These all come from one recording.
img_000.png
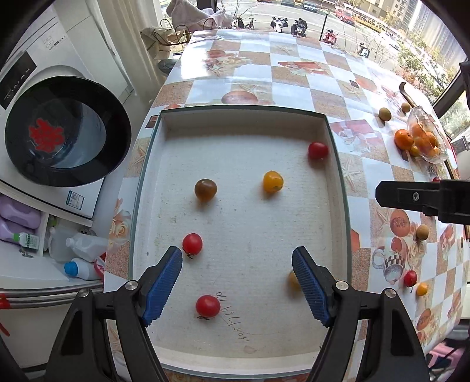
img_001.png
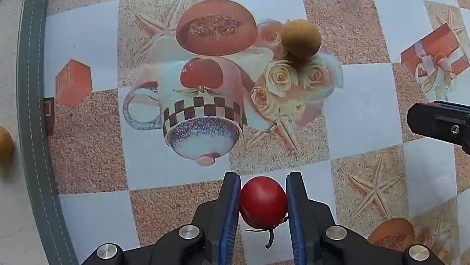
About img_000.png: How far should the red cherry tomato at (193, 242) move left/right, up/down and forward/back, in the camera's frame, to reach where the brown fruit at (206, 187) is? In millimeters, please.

11 right, 51 up, 11 forward

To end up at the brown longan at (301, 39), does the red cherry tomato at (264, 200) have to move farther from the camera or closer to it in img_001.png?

farther

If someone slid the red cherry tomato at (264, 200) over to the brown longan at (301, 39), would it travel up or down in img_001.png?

up

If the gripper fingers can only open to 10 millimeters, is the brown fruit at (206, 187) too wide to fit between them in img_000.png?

yep

